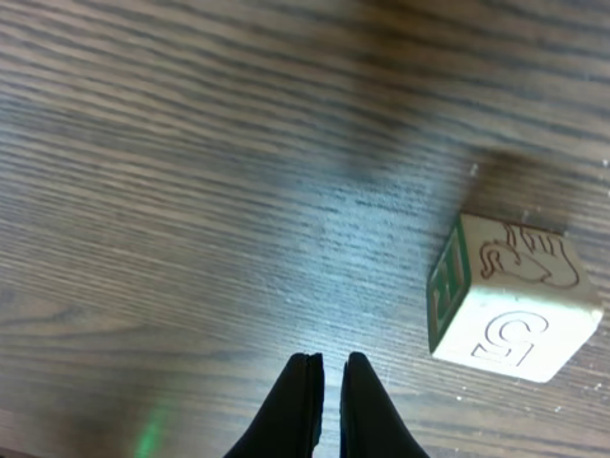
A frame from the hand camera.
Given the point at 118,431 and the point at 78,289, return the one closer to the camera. the point at 78,289
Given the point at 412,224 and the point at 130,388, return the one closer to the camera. the point at 412,224
